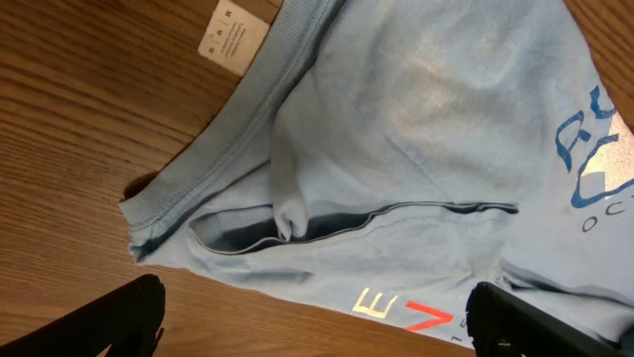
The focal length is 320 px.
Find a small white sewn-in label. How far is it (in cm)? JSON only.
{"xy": [236, 31], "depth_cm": 14.2}
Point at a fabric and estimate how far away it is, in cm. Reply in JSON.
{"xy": [406, 169], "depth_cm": 18.6}
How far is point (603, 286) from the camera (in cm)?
29.3
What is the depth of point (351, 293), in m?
0.24
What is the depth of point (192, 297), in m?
0.23
